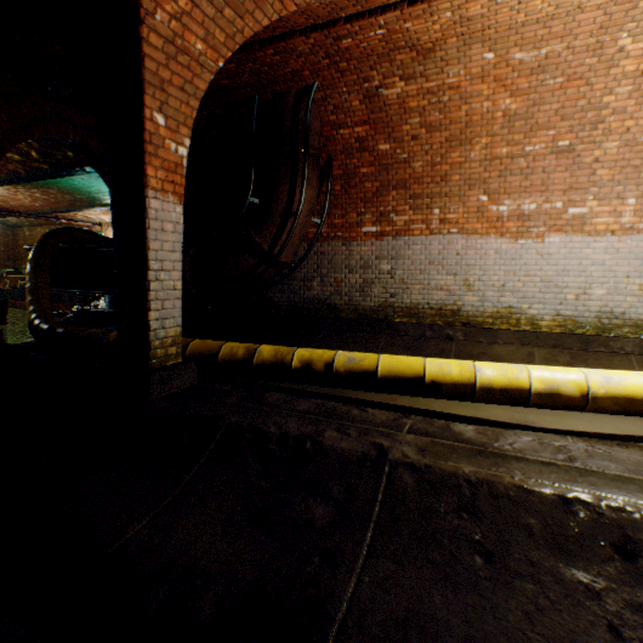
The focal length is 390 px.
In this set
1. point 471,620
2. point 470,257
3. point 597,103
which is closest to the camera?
point 471,620

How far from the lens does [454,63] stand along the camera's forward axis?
18.3 ft

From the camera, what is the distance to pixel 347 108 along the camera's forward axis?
6.60m

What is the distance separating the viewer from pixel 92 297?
74.0ft

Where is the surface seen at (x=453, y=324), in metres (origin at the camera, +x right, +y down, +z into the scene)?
(2.41, 0.04, 7.28)

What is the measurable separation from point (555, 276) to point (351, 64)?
15.4 ft

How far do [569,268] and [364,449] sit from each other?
564 centimetres

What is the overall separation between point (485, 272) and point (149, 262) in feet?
18.6

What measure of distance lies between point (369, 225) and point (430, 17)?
349 centimetres

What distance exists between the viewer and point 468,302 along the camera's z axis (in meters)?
7.12

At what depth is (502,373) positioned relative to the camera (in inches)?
156

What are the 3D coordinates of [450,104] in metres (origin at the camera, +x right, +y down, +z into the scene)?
(2.04, -3.45, 6.14)

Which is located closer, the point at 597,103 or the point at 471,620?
the point at 471,620

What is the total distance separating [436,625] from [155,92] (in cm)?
406

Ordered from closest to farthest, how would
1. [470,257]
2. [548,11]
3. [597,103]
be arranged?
[548,11]
[597,103]
[470,257]

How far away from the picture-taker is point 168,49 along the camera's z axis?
125 inches

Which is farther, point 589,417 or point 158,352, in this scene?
point 589,417

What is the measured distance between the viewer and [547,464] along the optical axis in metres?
2.50

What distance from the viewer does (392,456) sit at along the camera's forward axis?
8.28ft

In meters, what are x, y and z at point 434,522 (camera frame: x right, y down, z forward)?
(0.60, 1.07, 2.16)

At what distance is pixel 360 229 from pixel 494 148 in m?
2.63

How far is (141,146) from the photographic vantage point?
10.7ft
